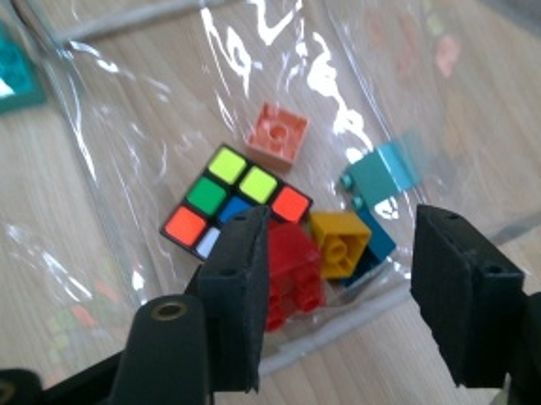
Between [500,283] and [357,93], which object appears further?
[357,93]

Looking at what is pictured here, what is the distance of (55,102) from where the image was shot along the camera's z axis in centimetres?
27.0

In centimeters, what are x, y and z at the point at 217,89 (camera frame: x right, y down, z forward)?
(-3.4, -7.6, 28.0)

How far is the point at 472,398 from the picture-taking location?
0.799 feet

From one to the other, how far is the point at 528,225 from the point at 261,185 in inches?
7.87

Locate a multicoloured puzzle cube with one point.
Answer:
(234, 202)

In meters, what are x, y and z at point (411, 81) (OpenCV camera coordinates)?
(0.104, -0.089, 0.293)

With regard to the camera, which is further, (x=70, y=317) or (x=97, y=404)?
(x=70, y=317)

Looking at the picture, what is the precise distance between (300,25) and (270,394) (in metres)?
0.25

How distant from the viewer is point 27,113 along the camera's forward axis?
26.7 centimetres

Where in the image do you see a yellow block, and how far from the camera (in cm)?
[340,242], 21.0 cm

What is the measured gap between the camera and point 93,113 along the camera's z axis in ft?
0.89

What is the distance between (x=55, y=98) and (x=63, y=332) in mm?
143

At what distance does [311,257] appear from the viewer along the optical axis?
17.6cm

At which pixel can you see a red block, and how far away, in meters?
(293, 272), 0.176 meters

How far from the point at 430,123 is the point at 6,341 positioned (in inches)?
11.63

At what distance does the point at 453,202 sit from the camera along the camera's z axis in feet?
0.90

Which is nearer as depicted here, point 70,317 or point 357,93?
point 70,317

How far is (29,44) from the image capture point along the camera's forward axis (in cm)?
27.8

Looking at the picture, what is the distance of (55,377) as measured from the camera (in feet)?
0.76
